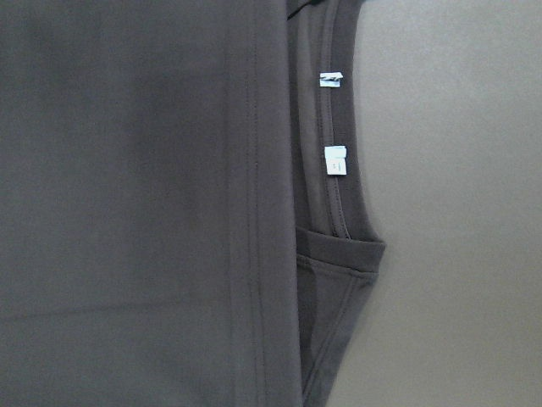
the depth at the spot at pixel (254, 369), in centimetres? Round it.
approximately 24cm
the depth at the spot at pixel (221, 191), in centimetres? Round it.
approximately 26cm
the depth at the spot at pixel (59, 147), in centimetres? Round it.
approximately 29cm
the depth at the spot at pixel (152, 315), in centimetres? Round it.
approximately 26cm
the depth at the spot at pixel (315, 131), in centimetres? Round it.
approximately 25cm
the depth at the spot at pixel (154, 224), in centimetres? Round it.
approximately 27cm
